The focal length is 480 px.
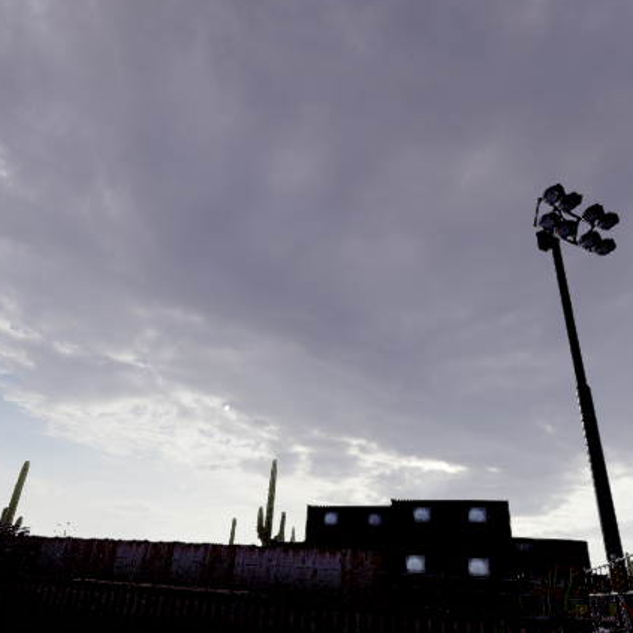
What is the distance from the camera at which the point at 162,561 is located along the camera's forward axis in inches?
1027

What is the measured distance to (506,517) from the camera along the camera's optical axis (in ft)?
77.8

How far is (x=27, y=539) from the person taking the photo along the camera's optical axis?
30.0 m

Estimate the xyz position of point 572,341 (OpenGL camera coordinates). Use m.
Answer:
(7.08, -0.81, -13.27)

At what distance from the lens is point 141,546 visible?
27.0 metres

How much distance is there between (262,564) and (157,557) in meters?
6.68

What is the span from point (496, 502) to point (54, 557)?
2657 cm

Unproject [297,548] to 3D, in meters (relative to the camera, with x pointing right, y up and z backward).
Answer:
(-1.05, -12.24, -24.01)

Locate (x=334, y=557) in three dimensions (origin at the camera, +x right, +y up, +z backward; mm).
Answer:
(873, -12276, -23159)

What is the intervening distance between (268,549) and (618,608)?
1821 centimetres

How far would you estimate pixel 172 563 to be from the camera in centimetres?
2583

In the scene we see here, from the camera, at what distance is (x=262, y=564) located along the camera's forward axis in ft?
79.2

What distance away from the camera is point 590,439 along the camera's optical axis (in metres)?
11.8

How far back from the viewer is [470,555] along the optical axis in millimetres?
21226

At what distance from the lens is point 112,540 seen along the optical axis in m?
27.8
